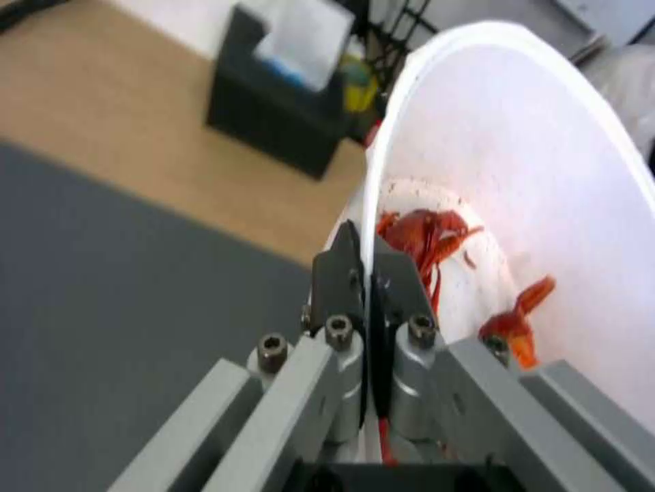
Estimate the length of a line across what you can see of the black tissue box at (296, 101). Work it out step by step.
Actual span: about 20.5 cm
Endpoints: (216, 62), (345, 126)
Apparent span = sqrt((345 - 216)^2 + (126 - 62)^2) = 144 px
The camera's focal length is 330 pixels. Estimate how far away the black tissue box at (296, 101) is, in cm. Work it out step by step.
Depth = focal length * actual span / apparent span = 330 * 20.5 / 144 = 47.0 cm
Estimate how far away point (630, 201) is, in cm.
19.8
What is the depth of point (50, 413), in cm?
30.4
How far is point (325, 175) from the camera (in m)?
0.610
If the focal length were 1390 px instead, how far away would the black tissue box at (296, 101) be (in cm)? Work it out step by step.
Depth = focal length * actual span / apparent span = 1390 * 20.5 / 144 = 197.9 cm
